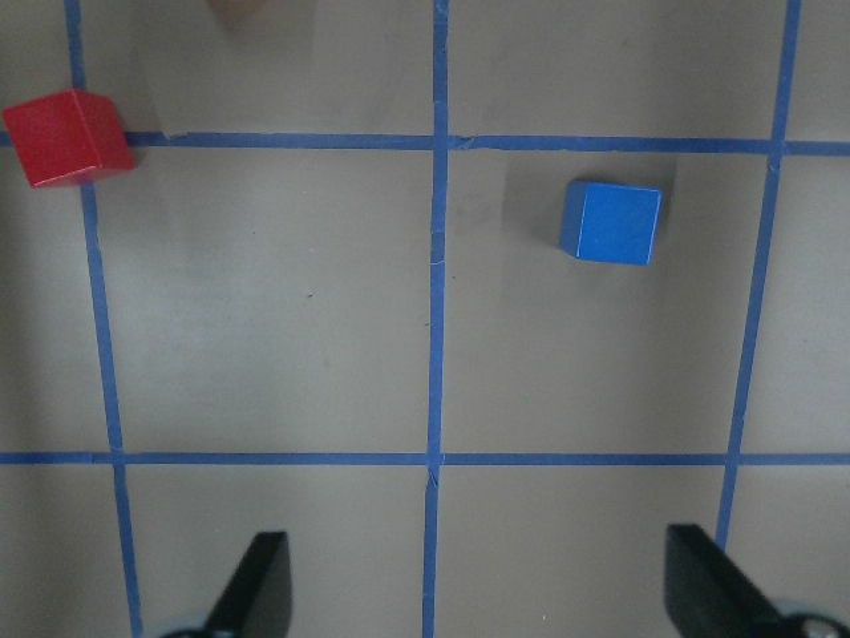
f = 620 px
### If tape were laid horizontally from the left edge of the picture, which would it reach only using more tape, the blue block at pixel [608, 218] or the red block at pixel [67, 133]?
the blue block

### Which half of the picture (left or right) would you mask so that the red block at pixel [67, 133] stays visible?
right

### If an object at the centre and the blue block at pixel [608, 218] were listed from right to left, would the blue block at pixel [608, 218] be listed before or after the centre object?
before

